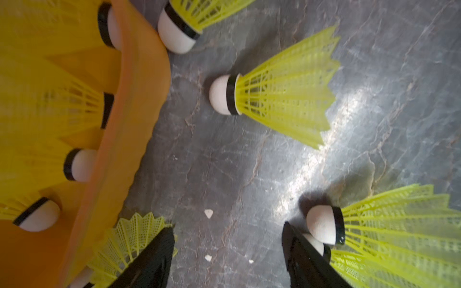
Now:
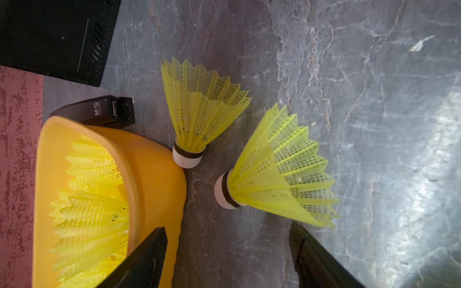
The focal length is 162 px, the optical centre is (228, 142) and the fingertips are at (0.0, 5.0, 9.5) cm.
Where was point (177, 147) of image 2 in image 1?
[171, 9]
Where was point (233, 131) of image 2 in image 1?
[237, 25]
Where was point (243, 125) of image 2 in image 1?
[251, 21]
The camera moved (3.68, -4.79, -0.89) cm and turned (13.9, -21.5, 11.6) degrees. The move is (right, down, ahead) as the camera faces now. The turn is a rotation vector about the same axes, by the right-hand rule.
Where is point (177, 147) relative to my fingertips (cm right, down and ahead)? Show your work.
In image 1: (171, 9)
Lens distortion: small, but non-square pixels can throw off triangulation
Estimated depth ≈ 13.4 cm
Right of the camera = (x − centre x) × depth ÷ focal length = (177 − 228) × 13.4 ÷ 162 = -4.2 cm
Down from the camera = (y − centre y) × depth ÷ focal length = (147 − 142) × 13.4 ÷ 162 = 0.4 cm
Offset = (right, down, depth) − fingertips = (-4.2, 0.4, 13.4) − (0.0, 5.0, 9.5) = (-4.2, -4.6, 3.9) cm
Between the fingers? no
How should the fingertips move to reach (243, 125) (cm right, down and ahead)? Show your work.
In image 1: (251, 21)
Lens distortion: small
Corrected for the turn = (251, 21) rotated by (-13.9, 21.5, -11.6) degrees = (290, 58)
Parallax in y = 58 − 125 = -67 px
Pixels from centre = 58 − 142 = -84 px
Depth = (focal length × move down − pixels from centre × move ahead) ÷ parallax = (162 × (-4.79) − (-84) × (-0.89)) ÷ (-67) = (-775.98 − 74.76) ÷ (-67) = -850.74 ÷ (-67) = 12.7 cm
Right of the camera = (x − centre x) × depth ÷ focal length = (243 − 228) × 12.7 ÷ 162 = 1.2 cm
Down from the camera = (y − centre y) × depth ÷ focal length = (125 − 142) × 12.7 ÷ 162 = -1.3 cm
Offset = (right, down, depth) − fingertips = (1.2, -1.3, 12.7) − (0.0, 5.0, 9.5) = (1.2, -6.3, 3.2) cm
Between the fingers? no
